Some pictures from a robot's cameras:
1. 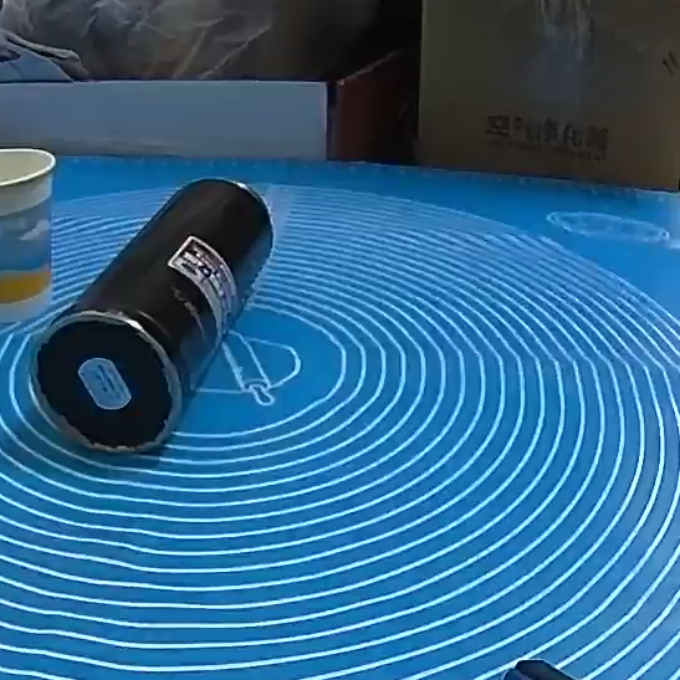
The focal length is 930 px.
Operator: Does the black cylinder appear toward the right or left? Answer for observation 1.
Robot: left
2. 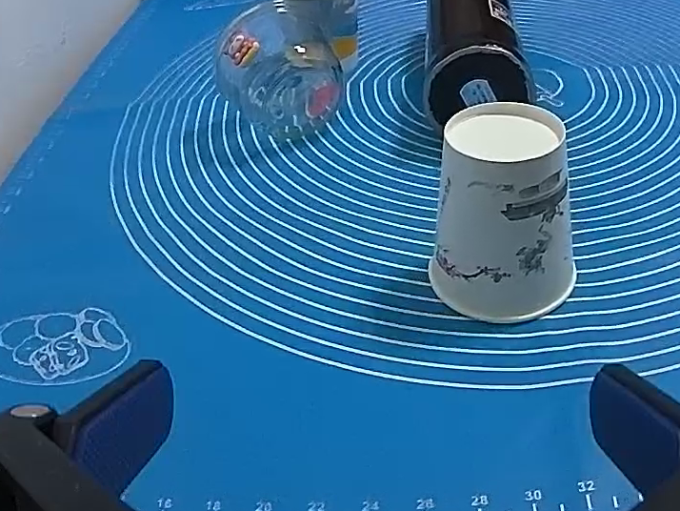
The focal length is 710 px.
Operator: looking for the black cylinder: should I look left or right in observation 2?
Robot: right
